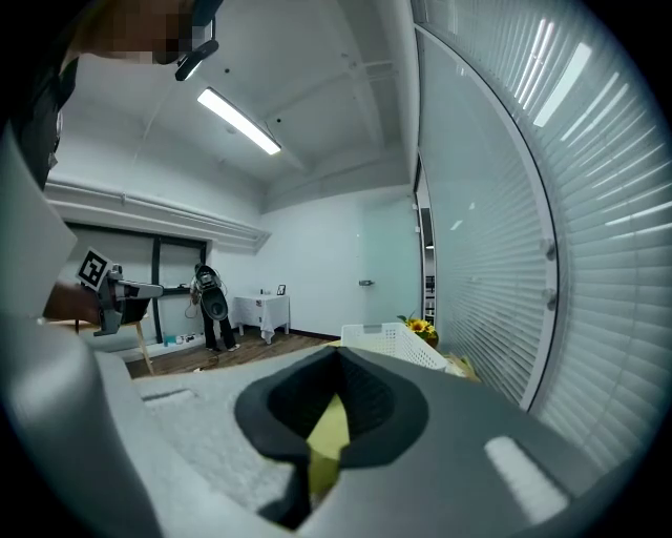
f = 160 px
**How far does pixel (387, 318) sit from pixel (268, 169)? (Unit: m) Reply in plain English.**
It's about 3.85 metres.

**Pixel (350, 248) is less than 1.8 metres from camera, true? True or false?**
false

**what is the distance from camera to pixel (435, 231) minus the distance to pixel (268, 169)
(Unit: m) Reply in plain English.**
-1.82 metres.

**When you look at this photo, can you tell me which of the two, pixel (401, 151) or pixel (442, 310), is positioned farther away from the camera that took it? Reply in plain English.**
Pixel (401, 151) is the more distant one.

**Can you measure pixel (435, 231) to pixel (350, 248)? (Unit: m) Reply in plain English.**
It comes to 1.52 metres.

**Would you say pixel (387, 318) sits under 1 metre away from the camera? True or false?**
false

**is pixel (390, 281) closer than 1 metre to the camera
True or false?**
false

